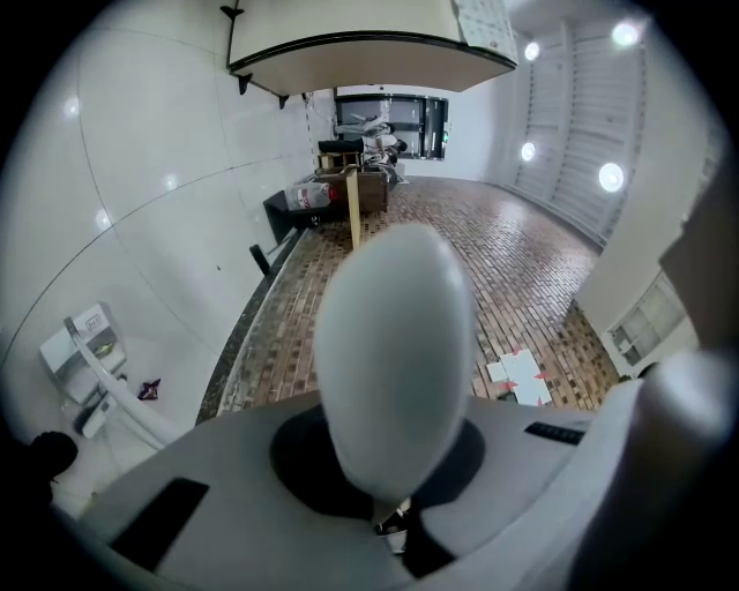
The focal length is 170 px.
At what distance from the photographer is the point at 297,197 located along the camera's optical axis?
1470 millimetres

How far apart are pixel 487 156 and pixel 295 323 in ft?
21.992

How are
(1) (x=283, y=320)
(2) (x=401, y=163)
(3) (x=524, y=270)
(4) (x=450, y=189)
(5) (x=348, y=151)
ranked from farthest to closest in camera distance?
(2) (x=401, y=163), (4) (x=450, y=189), (5) (x=348, y=151), (3) (x=524, y=270), (1) (x=283, y=320)

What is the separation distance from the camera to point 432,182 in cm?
377.7

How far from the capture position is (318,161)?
2.391 metres

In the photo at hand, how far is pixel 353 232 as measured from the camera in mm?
1306

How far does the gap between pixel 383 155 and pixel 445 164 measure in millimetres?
2978

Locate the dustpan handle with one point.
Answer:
(106,375)

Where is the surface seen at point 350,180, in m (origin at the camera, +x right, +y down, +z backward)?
(-0.131, -0.724, -1.021)

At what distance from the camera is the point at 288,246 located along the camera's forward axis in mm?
1516

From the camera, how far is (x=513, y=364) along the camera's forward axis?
664 mm

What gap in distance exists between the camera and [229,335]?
0.815m

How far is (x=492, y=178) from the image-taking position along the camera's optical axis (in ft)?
14.338

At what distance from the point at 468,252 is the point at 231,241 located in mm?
1749

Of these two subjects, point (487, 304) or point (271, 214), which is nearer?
point (487, 304)

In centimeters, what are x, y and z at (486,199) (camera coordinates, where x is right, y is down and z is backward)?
(231.5, -184.7, -286.0)

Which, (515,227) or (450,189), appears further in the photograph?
(450,189)

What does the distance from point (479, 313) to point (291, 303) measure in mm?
1122
